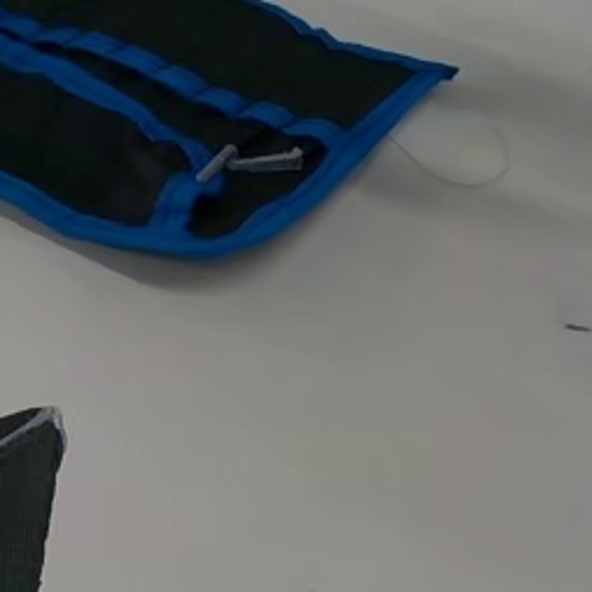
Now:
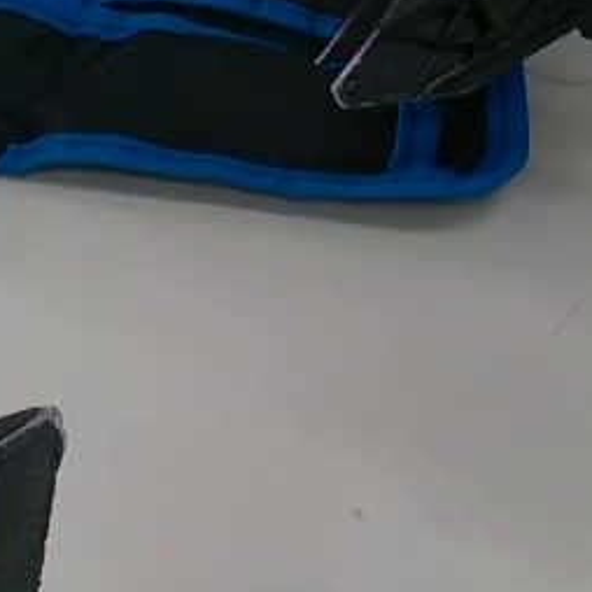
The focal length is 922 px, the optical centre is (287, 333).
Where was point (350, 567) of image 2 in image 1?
out of view
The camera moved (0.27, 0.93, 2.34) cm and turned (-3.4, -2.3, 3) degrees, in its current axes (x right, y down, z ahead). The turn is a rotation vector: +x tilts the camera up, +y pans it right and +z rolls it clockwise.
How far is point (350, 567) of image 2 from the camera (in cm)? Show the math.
In image 1: out of view, so can't triangulate
Depth by eye ≈ 17.9 cm
